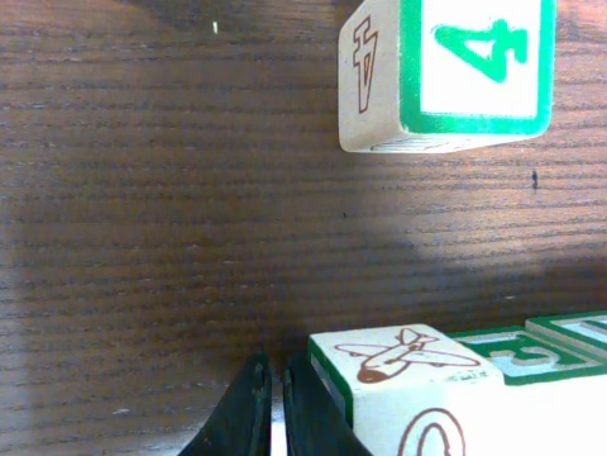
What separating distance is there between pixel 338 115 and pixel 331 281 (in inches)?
1.53

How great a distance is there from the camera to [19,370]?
0.082 m

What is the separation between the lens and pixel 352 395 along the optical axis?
7.1 centimetres

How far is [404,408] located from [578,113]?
9.3 cm

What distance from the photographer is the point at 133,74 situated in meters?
0.084

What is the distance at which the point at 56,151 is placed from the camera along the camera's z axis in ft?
0.266

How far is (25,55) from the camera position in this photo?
0.079m

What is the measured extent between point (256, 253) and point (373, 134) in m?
0.037

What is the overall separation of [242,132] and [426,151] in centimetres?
4.4

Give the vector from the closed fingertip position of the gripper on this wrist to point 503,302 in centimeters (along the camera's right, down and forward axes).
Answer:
(6.0, -1.4, 1.7)

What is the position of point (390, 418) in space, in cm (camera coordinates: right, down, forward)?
(1.5, 3.3, 7.2)

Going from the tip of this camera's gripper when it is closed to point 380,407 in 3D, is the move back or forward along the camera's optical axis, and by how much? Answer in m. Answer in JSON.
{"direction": "back", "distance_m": 0.023}

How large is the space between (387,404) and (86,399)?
0.209ft

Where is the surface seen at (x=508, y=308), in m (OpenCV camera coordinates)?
(0.054, 0.021, 0.112)

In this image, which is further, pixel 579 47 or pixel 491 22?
pixel 579 47

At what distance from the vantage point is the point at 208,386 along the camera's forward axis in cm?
9.3

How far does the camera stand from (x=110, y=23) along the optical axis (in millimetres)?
82

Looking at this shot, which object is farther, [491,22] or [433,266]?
[433,266]

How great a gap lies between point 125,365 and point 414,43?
8.5 centimetres

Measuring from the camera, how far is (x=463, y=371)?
7.8 centimetres

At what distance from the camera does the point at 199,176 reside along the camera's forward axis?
8.9 cm

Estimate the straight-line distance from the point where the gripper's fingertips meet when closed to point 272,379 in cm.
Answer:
0.2

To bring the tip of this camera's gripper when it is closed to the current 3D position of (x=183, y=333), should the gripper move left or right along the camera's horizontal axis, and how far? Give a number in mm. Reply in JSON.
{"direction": "left", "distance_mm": 20}

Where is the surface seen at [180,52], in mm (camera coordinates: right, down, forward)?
(-27, -38, 86)
